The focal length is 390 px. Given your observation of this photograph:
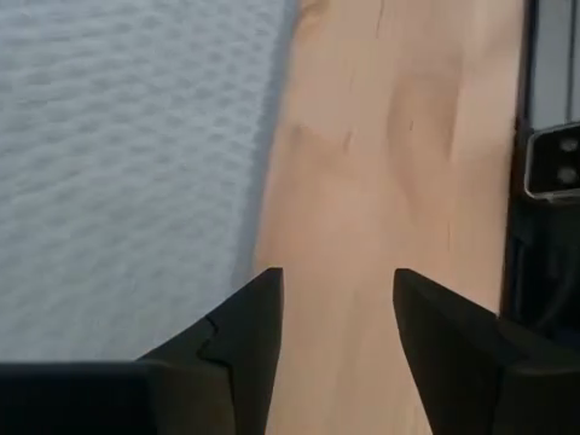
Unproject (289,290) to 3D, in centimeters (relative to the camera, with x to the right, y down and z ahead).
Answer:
(0.0, 2.6, 14.0)

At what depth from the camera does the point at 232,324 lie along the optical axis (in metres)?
0.07

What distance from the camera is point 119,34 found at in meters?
0.12

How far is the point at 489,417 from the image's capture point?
0.195 ft

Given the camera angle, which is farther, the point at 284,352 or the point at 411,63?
the point at 411,63

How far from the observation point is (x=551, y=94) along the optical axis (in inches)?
10.74

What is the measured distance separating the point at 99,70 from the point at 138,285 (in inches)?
2.49

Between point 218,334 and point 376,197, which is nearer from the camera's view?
point 218,334

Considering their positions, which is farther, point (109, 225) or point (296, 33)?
point (296, 33)

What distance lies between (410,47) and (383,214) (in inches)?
3.47

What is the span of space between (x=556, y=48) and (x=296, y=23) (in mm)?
242

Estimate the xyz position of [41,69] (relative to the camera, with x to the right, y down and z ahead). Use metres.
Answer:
(-0.067, -0.040, 0.108)

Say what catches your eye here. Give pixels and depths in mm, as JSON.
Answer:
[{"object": "towel", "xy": [86, 158], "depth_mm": 111}]

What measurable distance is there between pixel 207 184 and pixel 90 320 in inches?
2.05

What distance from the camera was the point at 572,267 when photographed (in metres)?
0.21

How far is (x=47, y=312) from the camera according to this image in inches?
4.02

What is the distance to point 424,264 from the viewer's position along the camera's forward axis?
180 millimetres

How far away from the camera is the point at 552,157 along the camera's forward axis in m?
0.21
